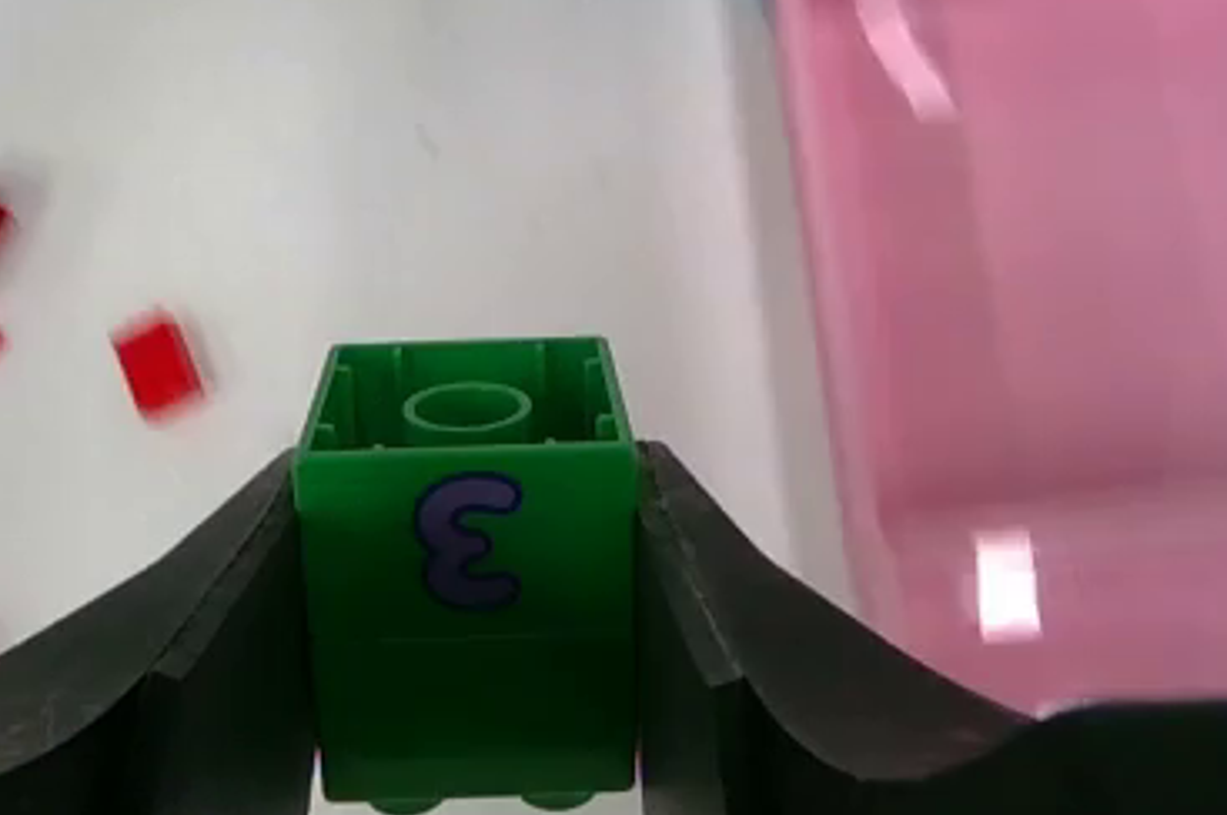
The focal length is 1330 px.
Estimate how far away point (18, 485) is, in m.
0.350
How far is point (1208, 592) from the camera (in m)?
0.286
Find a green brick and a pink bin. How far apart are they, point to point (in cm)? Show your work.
Green brick: at (466, 472), depth ≈ 12.3 cm
Pink bin: at (1195, 95), depth ≈ 31.8 cm
Gap across the image ≈ 18.0 cm
Depth gap = 31.8 - 12.3 = 19.5 cm
Total distance = √(gap across the image² + depth gap²) = √(18.0² + 19.5²) = 26.5 cm
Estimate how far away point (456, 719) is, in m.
0.129
